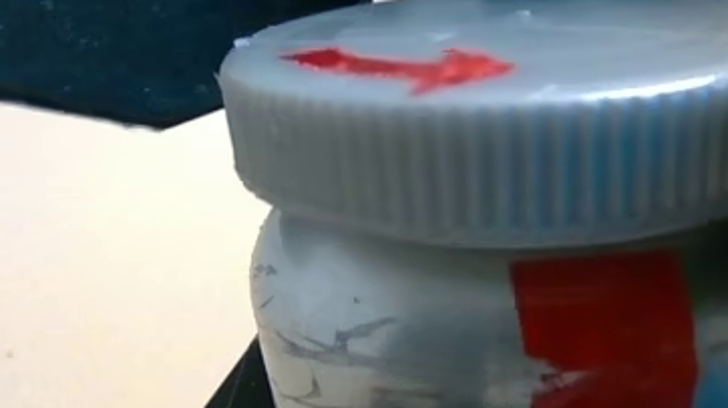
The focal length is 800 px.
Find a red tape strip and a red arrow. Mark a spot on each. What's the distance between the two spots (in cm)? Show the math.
Red tape strip: pixel (604, 318), depth ≈ 6.5 cm
Red arrow: pixel (461, 67), depth ≈ 6.7 cm
Offset across the image ≈ 2.4 cm
Depth offset = 6.7 - 6.5 = 0.2 cm
Distance = √(offset across the image² + depth offset²) = √(2.4² + 0.2²) = 2.4 cm
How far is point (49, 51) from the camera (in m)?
0.100
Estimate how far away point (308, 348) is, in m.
0.073
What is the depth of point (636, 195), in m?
0.061
